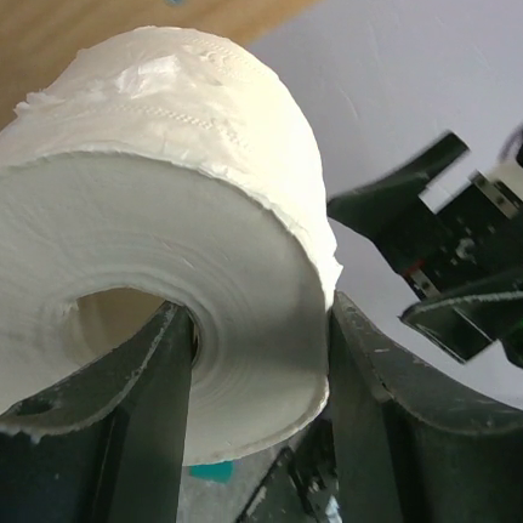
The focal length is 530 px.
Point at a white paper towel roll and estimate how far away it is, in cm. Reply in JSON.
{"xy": [143, 188], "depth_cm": 11.0}
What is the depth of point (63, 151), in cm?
10.5
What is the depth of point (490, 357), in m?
0.85
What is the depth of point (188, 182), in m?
0.11
